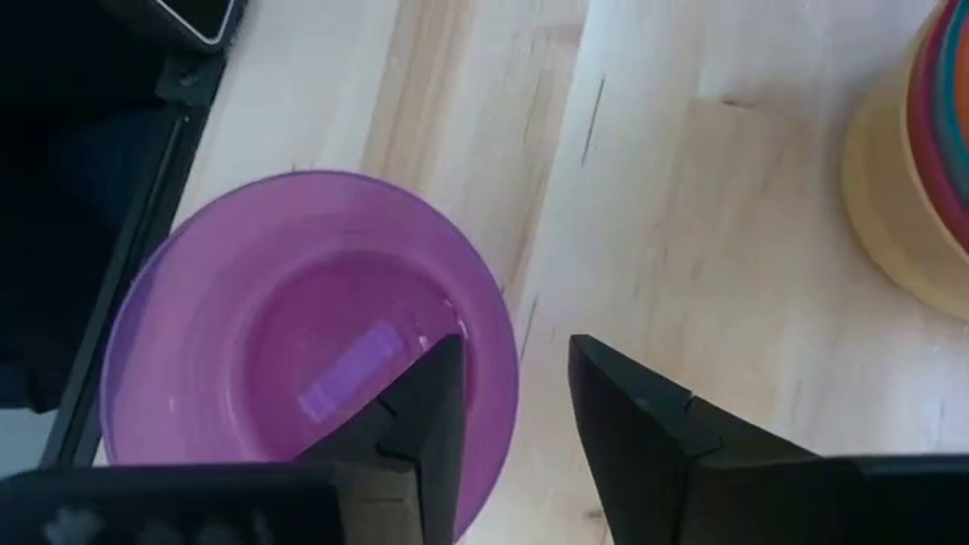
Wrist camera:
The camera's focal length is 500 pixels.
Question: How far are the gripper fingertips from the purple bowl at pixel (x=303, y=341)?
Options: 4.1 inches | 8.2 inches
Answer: 4.1 inches

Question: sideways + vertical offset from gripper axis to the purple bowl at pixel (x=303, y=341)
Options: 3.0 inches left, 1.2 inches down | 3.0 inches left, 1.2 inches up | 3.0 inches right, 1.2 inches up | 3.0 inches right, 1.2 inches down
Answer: 3.0 inches left, 1.2 inches down

